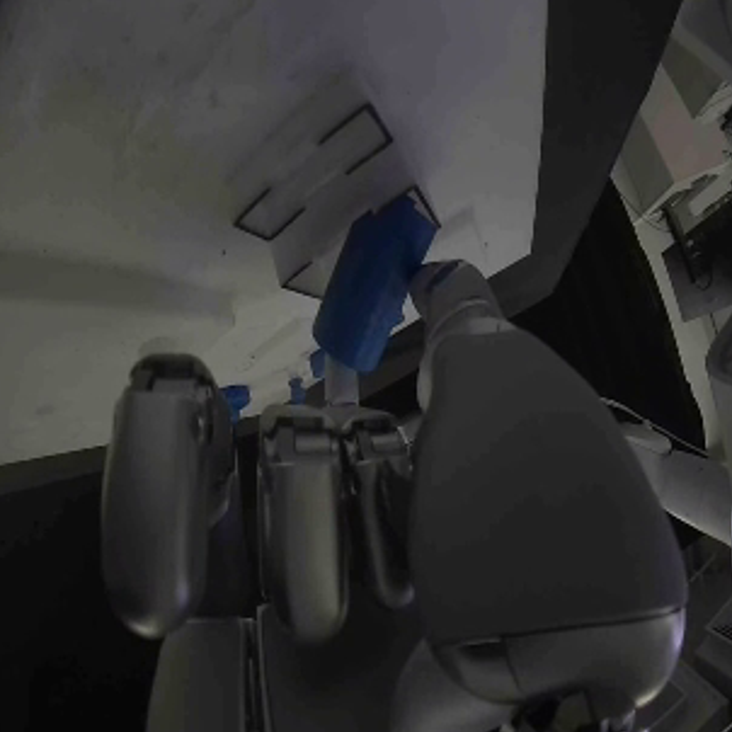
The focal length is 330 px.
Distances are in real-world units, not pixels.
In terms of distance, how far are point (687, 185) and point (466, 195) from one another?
1429 millimetres

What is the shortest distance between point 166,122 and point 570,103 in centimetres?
17.3

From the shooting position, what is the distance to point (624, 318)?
1.041m

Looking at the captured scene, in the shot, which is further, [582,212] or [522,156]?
[582,212]

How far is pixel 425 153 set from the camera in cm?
13.0

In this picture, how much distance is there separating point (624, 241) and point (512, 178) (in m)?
1.325

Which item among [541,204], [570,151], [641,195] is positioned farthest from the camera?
[641,195]

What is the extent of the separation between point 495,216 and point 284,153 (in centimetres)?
16.6

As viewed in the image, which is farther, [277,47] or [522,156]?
[522,156]

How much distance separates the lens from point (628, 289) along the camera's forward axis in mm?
1025

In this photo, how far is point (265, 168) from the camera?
0.322 feet

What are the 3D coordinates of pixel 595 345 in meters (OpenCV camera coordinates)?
(0.928, -0.073, 1.110)

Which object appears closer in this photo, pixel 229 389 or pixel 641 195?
pixel 229 389

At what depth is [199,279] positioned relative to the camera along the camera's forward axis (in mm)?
143

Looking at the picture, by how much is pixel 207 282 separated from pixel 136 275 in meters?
0.035

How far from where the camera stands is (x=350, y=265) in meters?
0.123

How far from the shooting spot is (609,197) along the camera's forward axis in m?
1.043

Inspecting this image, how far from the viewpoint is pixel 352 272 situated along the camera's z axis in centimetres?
12.3

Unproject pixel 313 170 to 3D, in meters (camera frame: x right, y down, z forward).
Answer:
(-0.018, -0.051, 0.101)

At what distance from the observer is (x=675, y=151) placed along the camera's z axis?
29.46 inches

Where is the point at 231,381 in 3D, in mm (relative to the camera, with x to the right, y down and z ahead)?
(-118, 11, 277)

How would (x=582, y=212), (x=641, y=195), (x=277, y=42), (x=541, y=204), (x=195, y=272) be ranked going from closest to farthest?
(x=277, y=42) → (x=195, y=272) → (x=541, y=204) → (x=582, y=212) → (x=641, y=195)

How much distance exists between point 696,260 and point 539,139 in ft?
5.051
